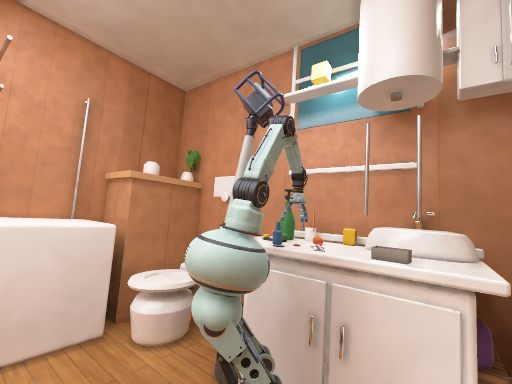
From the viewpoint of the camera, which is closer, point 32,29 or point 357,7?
point 357,7

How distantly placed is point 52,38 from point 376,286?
3.081 meters

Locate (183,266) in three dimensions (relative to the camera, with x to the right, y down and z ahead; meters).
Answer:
(-0.670, 0.688, 2.290)

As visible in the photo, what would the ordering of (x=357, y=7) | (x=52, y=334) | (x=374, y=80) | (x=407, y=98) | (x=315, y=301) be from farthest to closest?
(x=357, y=7), (x=52, y=334), (x=407, y=98), (x=374, y=80), (x=315, y=301)

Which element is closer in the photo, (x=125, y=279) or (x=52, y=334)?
(x=52, y=334)

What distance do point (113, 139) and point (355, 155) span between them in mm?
2346

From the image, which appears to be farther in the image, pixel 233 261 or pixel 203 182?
pixel 203 182

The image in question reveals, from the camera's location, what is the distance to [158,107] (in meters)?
2.973

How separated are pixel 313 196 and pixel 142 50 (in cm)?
222.7

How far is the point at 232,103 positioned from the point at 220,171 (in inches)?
29.96

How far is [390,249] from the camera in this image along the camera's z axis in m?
1.032

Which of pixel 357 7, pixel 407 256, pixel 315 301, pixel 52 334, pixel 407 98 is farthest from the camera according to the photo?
pixel 357 7

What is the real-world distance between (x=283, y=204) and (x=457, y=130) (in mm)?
1291

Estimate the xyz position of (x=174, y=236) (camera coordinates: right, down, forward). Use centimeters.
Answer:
(-85.1, 46.5, 258.8)

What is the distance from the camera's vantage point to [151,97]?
290.2 cm

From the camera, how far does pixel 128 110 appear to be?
2.689m

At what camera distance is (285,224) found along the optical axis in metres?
1.740

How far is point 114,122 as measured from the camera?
8.443 feet

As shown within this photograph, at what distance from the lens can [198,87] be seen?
313.5 cm

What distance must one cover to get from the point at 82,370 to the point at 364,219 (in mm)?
2049

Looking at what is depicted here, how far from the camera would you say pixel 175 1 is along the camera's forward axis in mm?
1885

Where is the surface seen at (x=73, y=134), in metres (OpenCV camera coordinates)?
(-1.683, -0.530, 2.287)

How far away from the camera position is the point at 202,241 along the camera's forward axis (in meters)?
0.906
